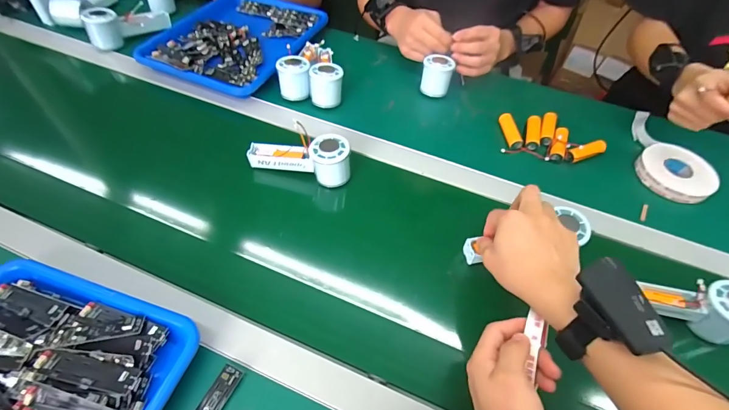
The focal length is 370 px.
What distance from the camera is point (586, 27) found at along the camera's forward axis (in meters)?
1.33

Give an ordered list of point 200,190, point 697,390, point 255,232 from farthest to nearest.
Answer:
point 255,232 → point 200,190 → point 697,390

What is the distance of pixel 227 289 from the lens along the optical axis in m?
1.40

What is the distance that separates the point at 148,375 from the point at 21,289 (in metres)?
0.18

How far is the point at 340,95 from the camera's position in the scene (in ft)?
2.13

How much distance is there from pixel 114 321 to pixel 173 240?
2.955 feet

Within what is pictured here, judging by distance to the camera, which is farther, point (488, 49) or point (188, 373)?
point (488, 49)

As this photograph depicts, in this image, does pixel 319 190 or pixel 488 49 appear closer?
pixel 319 190

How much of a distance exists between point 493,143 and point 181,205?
1061 mm

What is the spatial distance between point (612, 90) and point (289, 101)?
76.0 cm

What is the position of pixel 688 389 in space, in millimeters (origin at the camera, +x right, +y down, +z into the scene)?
(223, 127, 252)

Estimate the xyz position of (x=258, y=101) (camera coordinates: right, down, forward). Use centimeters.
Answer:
(-18.8, -18.4, 64.9)

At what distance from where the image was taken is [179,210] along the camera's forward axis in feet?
4.14

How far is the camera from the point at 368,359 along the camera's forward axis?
899mm

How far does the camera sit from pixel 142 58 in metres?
0.66

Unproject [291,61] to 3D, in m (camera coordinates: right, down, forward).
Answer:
(-0.128, -0.252, 0.641)

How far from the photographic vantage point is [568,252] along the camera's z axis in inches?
14.62

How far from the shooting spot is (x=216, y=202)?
1320 mm

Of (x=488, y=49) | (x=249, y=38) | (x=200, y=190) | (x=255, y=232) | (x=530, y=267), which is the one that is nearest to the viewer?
(x=530, y=267)

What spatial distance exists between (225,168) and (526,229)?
1.15 m

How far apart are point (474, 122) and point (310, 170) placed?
0.31 metres

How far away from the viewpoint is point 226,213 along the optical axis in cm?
137.3

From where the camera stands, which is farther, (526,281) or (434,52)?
(434,52)
